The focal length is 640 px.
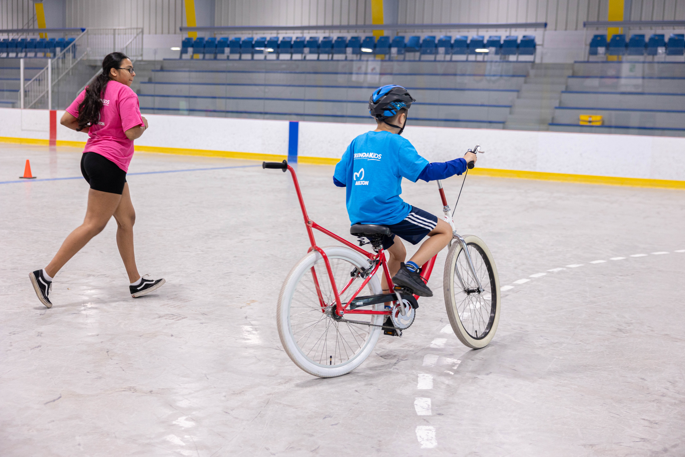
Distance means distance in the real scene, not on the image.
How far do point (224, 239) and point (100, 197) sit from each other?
86.3 inches

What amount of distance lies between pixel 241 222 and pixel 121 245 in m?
2.92

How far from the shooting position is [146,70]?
18.6m

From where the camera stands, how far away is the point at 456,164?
285 cm

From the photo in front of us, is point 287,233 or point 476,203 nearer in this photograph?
point 287,233

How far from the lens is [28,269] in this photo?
15.5 ft

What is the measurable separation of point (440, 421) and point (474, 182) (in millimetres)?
10185

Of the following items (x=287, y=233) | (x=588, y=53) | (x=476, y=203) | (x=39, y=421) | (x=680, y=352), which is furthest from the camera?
(x=588, y=53)

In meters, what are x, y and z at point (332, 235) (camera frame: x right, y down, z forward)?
(-0.05, 0.03, 2.96)

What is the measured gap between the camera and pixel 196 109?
668 inches

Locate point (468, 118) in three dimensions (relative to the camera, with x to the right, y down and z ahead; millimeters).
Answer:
(2913, -2521, 14695)

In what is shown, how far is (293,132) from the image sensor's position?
15.9m

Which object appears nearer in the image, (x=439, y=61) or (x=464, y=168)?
(x=464, y=168)

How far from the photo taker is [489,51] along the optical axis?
1598cm

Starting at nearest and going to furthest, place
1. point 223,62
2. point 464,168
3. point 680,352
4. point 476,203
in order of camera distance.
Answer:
1. point 464,168
2. point 680,352
3. point 476,203
4. point 223,62

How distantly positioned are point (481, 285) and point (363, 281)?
830 mm

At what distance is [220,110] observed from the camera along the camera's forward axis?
55.0ft

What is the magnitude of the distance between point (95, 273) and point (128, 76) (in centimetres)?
158

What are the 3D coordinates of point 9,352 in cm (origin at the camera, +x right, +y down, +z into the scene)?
(-164, 61, 313)

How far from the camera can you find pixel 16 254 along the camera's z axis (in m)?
5.16

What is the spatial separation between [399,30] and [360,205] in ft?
65.2

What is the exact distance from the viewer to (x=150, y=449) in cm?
224

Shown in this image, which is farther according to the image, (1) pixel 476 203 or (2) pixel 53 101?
(2) pixel 53 101
